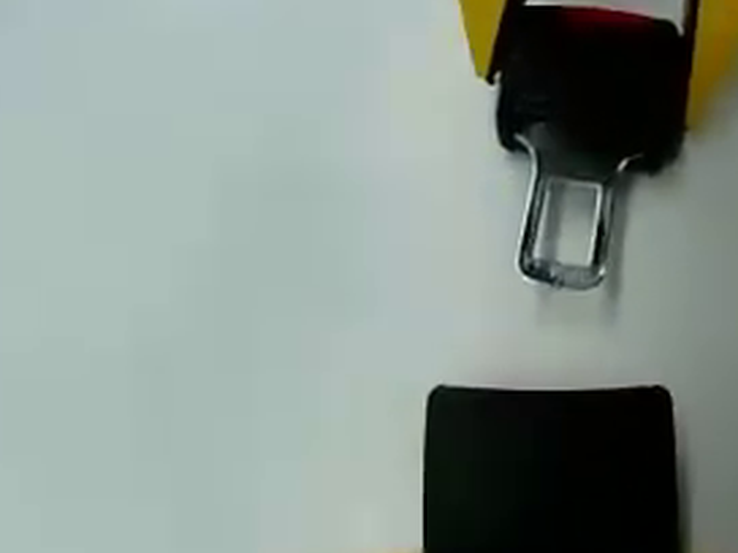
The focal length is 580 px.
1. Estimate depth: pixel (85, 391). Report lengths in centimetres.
Pixel (85, 391) sits about 17.7 centimetres away.
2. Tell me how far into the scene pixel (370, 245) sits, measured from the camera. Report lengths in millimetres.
That's 163 millimetres.
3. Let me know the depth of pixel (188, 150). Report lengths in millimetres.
Its depth is about 201 millimetres.
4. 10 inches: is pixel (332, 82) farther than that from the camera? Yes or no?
No.
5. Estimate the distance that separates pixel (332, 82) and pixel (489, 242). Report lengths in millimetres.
It comes to 85 millimetres.
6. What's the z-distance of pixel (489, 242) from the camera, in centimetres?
About 15.2 centimetres.
